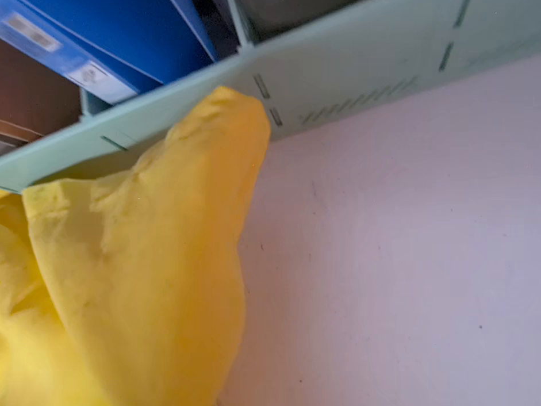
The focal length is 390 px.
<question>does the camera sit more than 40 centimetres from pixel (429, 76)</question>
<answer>No.</answer>
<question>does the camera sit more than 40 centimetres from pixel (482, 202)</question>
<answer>No.</answer>
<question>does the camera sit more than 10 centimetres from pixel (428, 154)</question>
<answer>Yes.</answer>
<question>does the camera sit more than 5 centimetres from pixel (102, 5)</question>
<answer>Yes.</answer>
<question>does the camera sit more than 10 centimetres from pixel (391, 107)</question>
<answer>Yes.</answer>
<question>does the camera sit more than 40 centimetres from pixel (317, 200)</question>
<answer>No.</answer>
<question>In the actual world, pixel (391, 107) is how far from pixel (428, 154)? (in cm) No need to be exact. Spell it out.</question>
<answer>Three centimetres.</answer>
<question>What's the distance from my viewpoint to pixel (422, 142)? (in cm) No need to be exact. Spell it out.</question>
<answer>Twenty-three centimetres.</answer>
